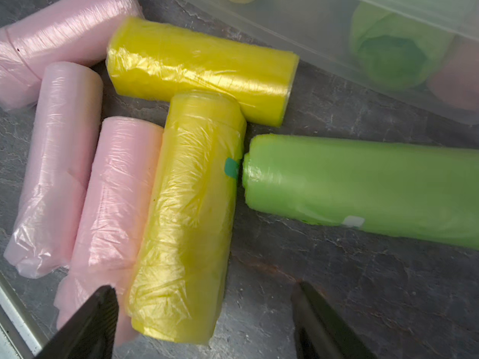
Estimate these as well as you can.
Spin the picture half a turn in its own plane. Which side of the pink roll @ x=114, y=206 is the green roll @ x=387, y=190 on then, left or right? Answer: Left
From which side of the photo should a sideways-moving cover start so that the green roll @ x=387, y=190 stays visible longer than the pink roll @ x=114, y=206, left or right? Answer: Left
